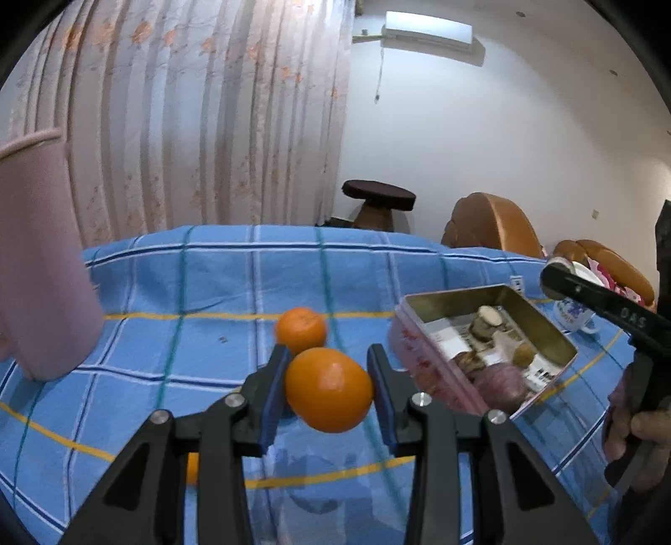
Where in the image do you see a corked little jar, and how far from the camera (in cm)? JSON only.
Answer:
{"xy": [487, 321], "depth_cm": 24.8}

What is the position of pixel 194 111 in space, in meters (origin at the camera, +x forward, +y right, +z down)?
(0.757, -0.540, -0.711)

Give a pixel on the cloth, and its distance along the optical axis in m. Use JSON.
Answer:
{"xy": [230, 349], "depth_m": 0.214}

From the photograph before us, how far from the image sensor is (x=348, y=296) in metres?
0.279

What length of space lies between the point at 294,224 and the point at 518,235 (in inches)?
64.22

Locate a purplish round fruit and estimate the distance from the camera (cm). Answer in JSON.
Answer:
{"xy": [501, 384], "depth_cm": 15.2}

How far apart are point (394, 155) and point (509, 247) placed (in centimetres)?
159.2

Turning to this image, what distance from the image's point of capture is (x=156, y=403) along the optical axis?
14.9 cm

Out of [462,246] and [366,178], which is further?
[366,178]

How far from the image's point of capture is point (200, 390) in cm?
17.1

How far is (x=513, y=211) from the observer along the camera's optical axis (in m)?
1.137

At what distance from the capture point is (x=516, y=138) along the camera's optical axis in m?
1.630

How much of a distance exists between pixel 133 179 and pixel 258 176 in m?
0.767

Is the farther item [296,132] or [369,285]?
[296,132]

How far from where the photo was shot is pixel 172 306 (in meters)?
0.236

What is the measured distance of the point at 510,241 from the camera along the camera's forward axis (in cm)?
102.1

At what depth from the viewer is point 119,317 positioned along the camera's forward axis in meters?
0.213

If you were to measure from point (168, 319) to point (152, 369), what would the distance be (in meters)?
0.065

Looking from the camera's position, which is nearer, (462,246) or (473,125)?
(462,246)

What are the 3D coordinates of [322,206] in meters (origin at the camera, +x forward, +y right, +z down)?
(2.309, -0.052, -0.753)
